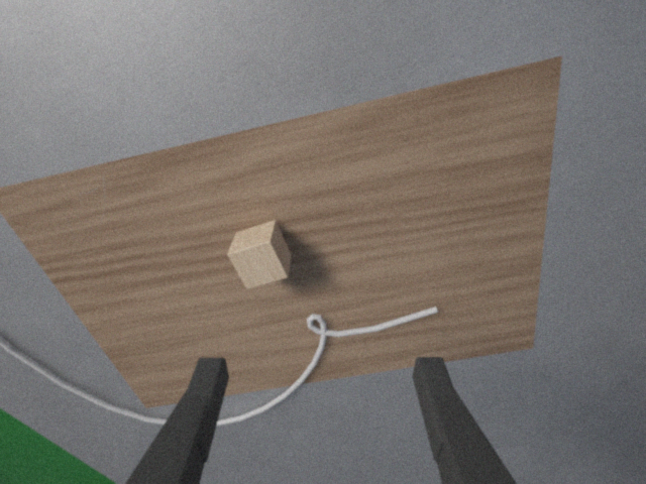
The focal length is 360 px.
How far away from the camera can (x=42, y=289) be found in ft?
0.909

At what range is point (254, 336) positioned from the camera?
302 millimetres

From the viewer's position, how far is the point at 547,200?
9.51 inches

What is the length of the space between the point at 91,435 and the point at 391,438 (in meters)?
0.311

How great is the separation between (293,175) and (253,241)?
0.161 ft

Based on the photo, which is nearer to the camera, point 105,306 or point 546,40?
point 546,40

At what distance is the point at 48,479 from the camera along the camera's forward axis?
164.5 centimetres

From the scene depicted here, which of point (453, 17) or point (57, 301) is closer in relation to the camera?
point (453, 17)

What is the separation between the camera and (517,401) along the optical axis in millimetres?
349

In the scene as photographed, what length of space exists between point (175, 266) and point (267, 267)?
0.269 ft

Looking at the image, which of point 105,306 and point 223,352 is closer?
point 105,306

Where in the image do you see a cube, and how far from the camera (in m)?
(260, 254), 0.227 m

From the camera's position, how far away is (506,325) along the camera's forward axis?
0.298 m

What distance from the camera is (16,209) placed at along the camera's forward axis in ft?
0.795

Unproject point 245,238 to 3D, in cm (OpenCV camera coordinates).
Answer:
(-5.1, -0.2, 23.8)

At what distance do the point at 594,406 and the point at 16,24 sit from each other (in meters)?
0.535

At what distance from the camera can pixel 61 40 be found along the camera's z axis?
0.193m

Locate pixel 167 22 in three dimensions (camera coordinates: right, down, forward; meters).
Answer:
(-0.082, -0.116, 0.190)
